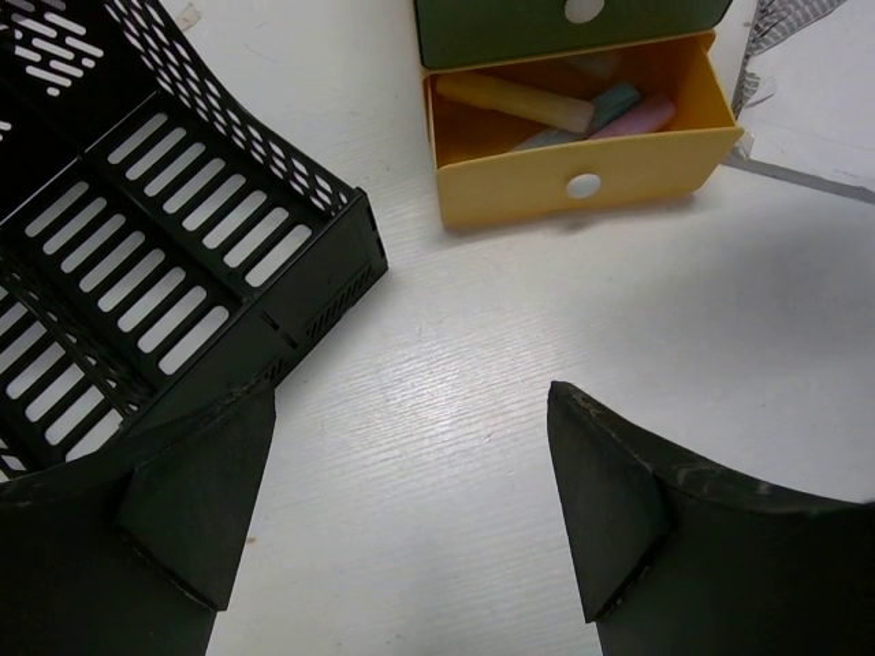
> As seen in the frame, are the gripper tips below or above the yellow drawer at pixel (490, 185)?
The gripper tips appear below the yellow drawer at pixel (490, 185) in the frame.
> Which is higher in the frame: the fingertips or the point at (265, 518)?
In the frame, the fingertips appear higher than the point at (265, 518).
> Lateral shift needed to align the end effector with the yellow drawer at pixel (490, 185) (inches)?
Something like 1.7 in to the right.
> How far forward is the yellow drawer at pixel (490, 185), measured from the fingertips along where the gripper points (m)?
I'd say 0.205 m.
